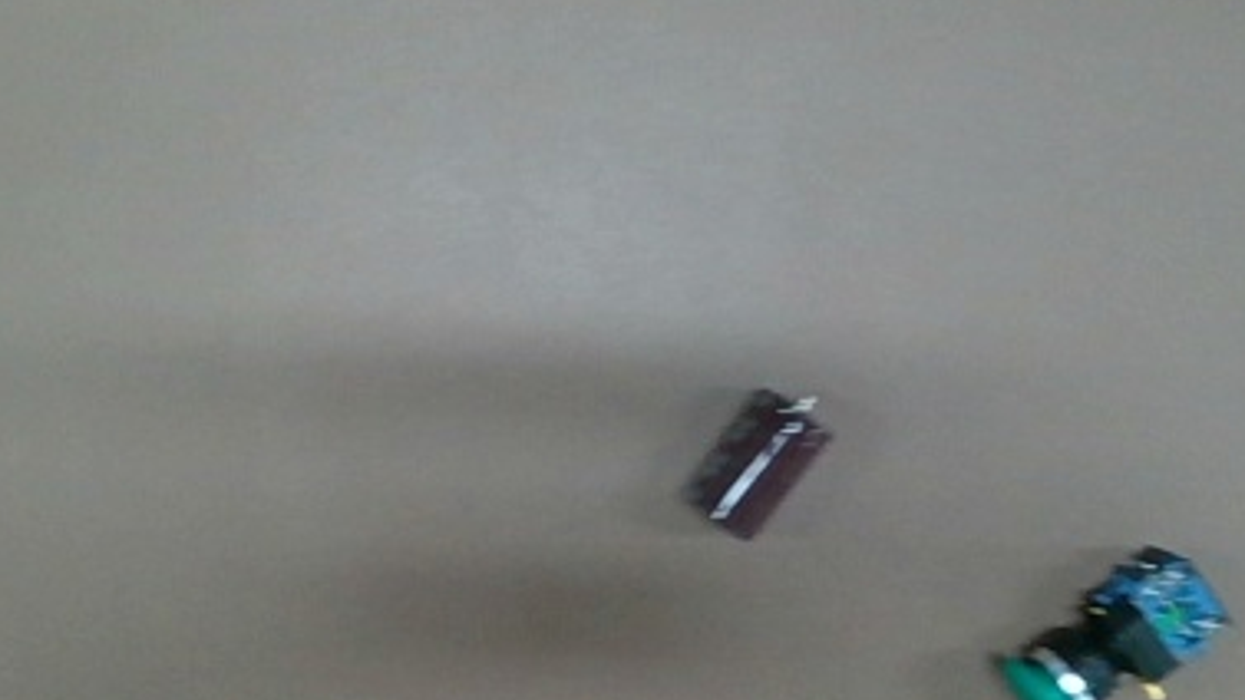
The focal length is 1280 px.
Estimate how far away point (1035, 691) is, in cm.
48.0
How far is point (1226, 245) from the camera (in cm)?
48.1
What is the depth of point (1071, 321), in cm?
48.4
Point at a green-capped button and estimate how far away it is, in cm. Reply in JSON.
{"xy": [1107, 638], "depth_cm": 47.7}
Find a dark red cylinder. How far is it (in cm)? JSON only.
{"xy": [761, 460], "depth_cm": 46.5}
